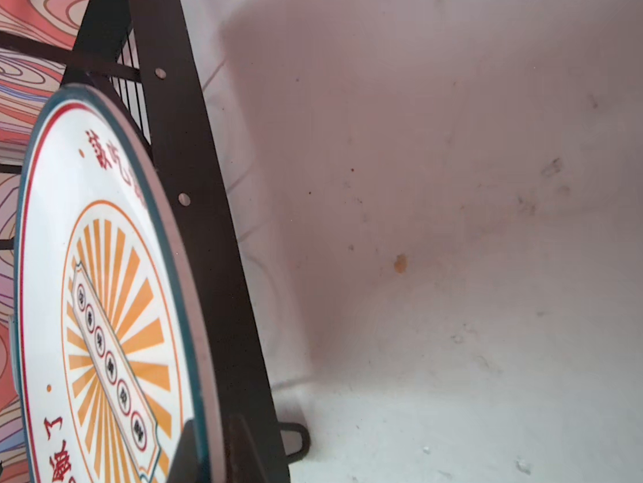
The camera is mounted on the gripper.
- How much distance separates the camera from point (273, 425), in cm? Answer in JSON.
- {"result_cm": 20.3}
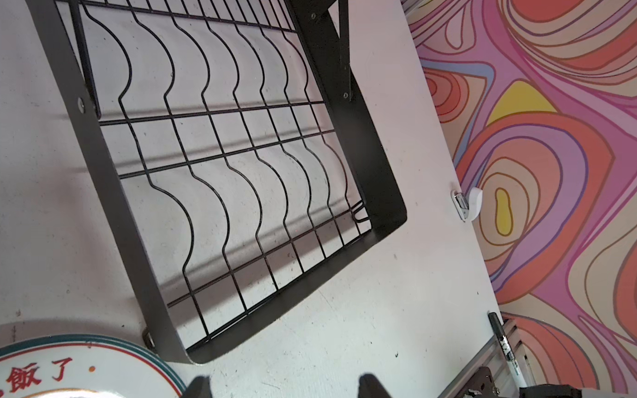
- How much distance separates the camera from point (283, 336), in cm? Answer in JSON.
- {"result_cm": 28.2}
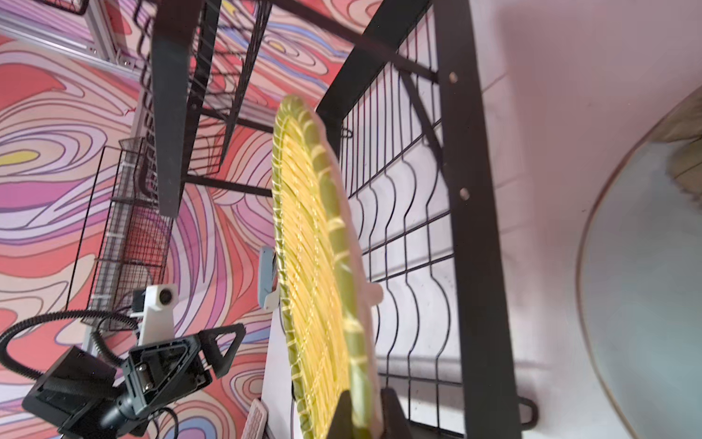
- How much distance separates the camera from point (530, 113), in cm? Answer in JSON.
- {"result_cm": 24.0}
